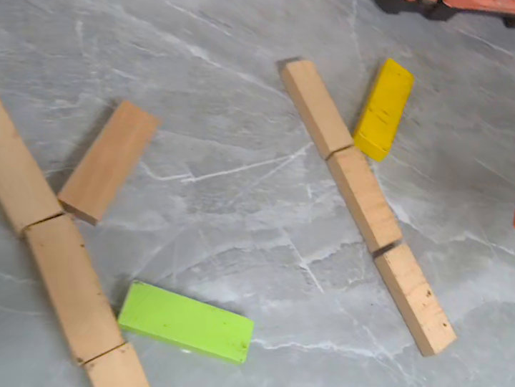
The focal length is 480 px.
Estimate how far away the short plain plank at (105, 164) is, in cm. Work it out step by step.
True size: about 7.6 cm
Edges: (75, 215), (139, 108)
Size in pixels = sqrt((139 - 75)^2 + (215 - 108)^2) = 125 px
Distance from the camera = focal length * true size / size in pixels = 480 * 7.6 / 125 = 29.2 cm
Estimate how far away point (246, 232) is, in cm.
32.8
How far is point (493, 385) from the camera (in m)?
0.370
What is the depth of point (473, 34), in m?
0.521
